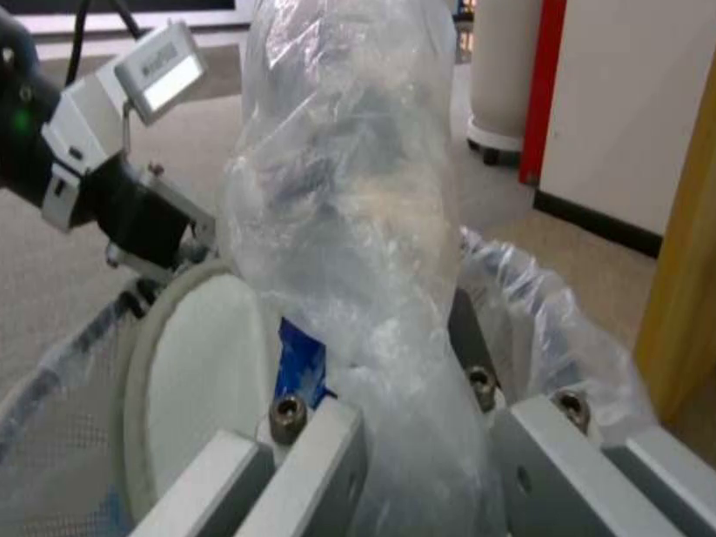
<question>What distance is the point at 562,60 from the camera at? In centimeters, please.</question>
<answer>118.4</answer>
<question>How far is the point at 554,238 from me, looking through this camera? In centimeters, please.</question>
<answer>117.8</answer>
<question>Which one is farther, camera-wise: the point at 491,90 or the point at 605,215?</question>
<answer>point at 491,90</answer>
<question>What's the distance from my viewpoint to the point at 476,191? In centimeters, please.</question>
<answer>153.1</answer>
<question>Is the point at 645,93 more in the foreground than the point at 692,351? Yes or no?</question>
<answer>no</answer>
